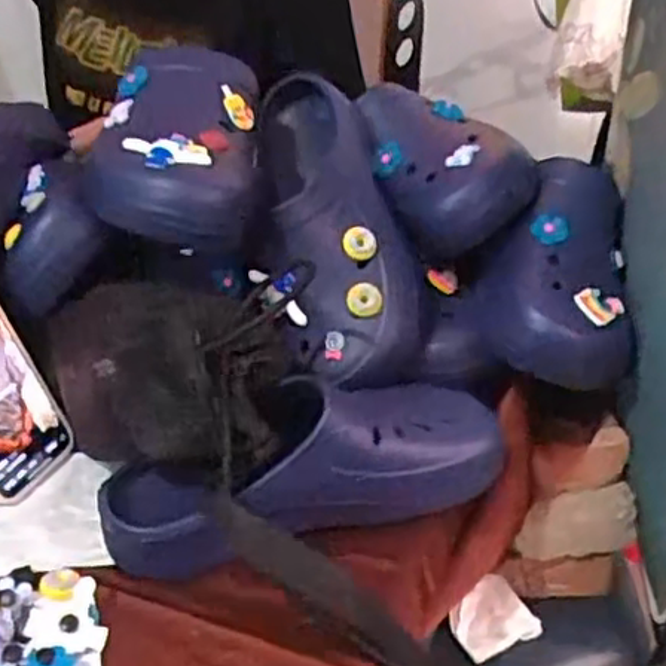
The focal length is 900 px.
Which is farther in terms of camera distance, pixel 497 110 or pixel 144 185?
pixel 497 110

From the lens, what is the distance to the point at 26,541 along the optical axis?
21.85 inches

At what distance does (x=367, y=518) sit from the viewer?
571 millimetres

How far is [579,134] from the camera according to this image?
1.77 meters

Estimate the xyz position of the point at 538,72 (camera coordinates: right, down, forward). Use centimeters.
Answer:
(38.8, -49.3, 174.7)

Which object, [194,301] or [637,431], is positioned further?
[637,431]

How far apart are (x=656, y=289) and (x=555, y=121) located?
1175mm

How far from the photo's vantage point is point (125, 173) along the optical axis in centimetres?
59.2

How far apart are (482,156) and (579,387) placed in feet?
0.61

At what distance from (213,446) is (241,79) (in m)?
0.30

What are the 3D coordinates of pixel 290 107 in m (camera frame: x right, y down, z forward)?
(-0.035, -0.184, 0.741)

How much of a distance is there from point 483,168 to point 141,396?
0.31 m

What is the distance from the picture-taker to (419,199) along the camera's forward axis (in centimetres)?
68.8

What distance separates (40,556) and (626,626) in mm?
461

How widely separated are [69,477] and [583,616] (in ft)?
1.38

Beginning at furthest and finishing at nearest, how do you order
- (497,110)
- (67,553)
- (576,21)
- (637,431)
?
(497,110) → (576,21) → (637,431) → (67,553)

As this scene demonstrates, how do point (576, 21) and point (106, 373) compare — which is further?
point (576, 21)

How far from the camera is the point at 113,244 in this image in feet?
1.95

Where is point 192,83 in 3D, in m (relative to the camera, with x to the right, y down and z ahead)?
(-0.100, -0.177, 0.641)

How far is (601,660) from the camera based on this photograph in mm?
713

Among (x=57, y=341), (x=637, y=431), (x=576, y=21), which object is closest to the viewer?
(x=57, y=341)

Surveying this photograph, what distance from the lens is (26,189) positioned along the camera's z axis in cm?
65.2

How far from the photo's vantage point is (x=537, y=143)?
5.962ft
